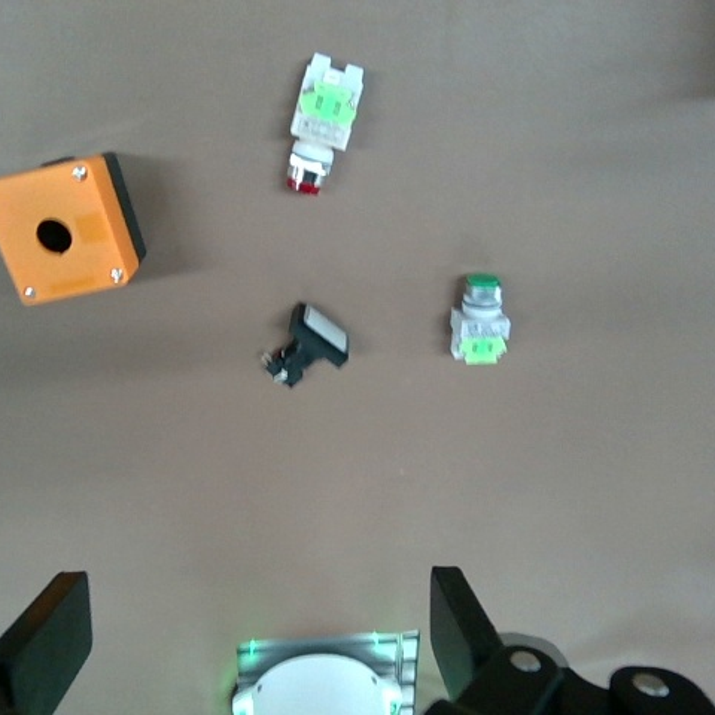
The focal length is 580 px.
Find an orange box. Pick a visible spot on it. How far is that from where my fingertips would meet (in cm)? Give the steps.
Where the fingertips would meet: at (264, 582), depth: about 16.4 cm
Orange box: at (63, 222), depth: about 35.2 cm
Ahead = object depth - fingertip depth = 35.2 - 16.4 = 18.8 cm
Right of the fingertips: about -13.5 cm
Down from the fingertips: about -14.9 cm
Distance = sqrt(ahead^2 + right^2 + down^2) = sqrt(18.8^2 + (-13.5)^2 + (-14.9)^2) = 27.5 cm
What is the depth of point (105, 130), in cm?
38.4
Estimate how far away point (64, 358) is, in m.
0.456
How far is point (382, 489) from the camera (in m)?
0.527
